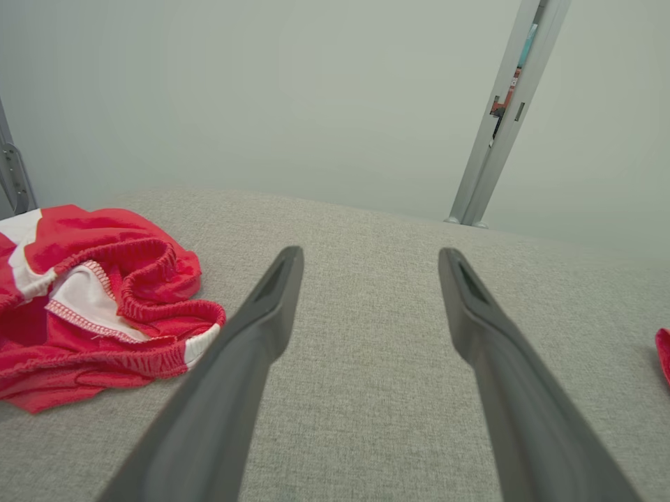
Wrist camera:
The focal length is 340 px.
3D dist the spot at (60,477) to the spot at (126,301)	8.9 cm
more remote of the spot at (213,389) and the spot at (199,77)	the spot at (199,77)
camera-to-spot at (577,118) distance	60.3 cm
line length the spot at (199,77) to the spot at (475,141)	54.1 cm
